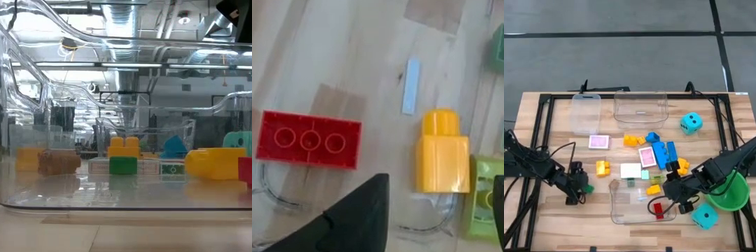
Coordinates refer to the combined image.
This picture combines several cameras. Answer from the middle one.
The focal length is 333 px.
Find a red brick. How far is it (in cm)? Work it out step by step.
Position in the image: (309, 141)
Opposite edges: (259, 134), (358, 146)
Apparent size = sqrt((358 - 259)**2 + (146 - 134)**2) = 100 px
Actual size ~ 6.4 cm
Distance from the camera = focal length * actual size / apparent size = 333 * 6.4 / 100 = 21.3 cm
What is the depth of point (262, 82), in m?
0.24
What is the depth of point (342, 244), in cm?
6.2
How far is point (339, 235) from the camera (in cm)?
6.5
